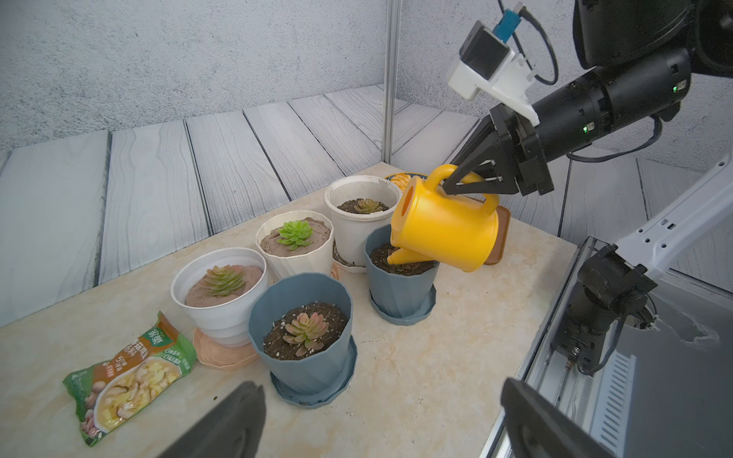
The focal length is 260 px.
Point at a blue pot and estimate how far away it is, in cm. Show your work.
Location: (309, 376)
Edge pixels: (248, 324), (349, 339)
Size in pixels = sqrt((349 - 248)^2 + (339 - 324)^2) = 102 px
Real size ≈ 13.6 cm
Depth = focal length * real size / size in pixels = 260 * 13.6 / 102 = 34.7 cm
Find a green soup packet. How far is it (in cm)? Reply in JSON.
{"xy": [113, 388], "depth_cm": 36.2}
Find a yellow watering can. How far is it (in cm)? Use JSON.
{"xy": [444, 228], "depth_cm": 31.9}
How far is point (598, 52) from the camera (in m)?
0.208
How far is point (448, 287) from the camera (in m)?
0.545
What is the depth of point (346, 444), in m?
0.340
